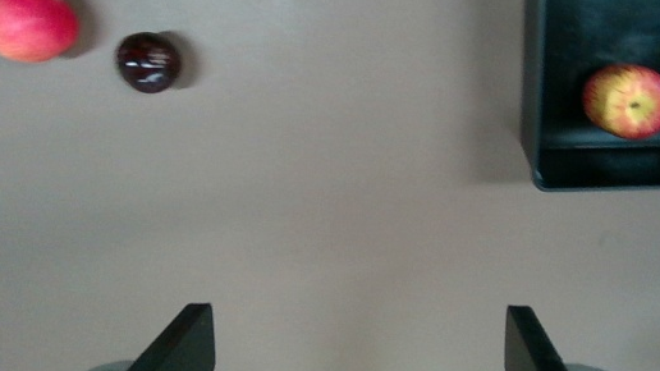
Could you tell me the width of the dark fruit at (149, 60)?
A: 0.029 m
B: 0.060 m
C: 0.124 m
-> B
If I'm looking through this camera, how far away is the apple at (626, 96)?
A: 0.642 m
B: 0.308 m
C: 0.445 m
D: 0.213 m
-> C
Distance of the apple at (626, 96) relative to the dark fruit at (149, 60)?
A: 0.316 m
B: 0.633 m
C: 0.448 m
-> C
